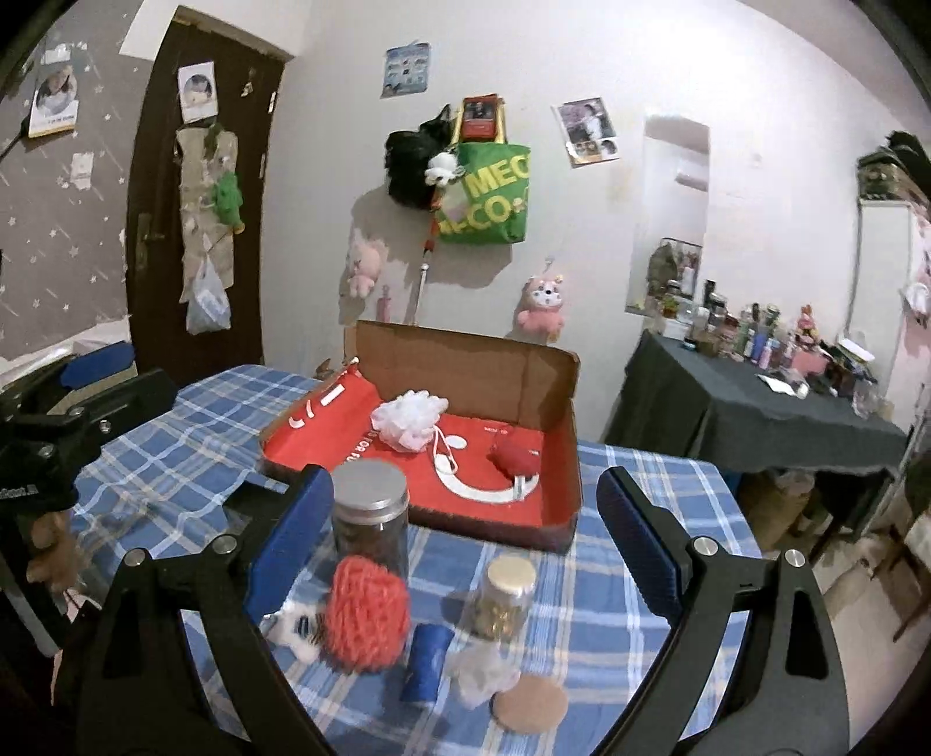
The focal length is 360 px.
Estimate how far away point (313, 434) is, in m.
0.449
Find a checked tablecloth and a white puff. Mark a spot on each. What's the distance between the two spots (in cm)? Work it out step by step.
Checked tablecloth: at (611, 610), depth ≈ 25.5 cm
White puff: at (404, 419), depth ≈ 45.3 cm
Offset in the image plane ≈ 26.4 cm
Depth offset = 45.3 - 25.5 = 19.8 cm
Distance = √(offset in the image plane² + depth offset²) = √(26.4² + 19.8²) = 33.0 cm
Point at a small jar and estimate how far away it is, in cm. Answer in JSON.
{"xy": [504, 599], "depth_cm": 20.9}
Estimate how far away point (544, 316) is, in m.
1.321
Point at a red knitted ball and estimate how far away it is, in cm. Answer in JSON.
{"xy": [366, 614], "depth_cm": 17.7}
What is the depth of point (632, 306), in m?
1.307
